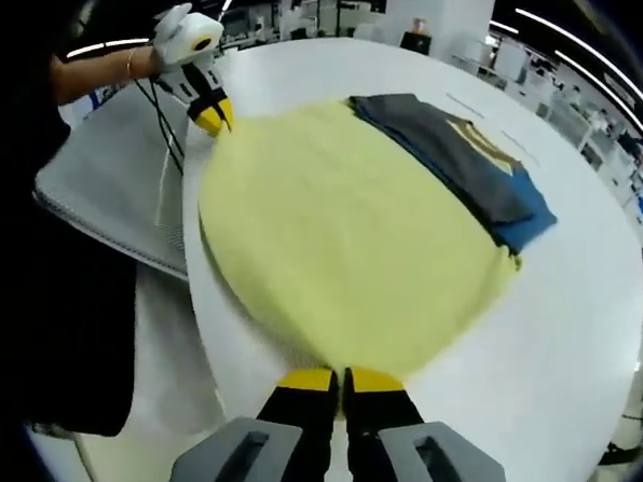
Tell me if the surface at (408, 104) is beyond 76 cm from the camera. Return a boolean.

false

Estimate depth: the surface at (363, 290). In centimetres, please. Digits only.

14.8

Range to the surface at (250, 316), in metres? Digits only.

0.151

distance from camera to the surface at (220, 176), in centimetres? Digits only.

22.2

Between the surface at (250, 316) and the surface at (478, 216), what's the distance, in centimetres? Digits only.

22.4

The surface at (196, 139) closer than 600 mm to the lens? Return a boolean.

true

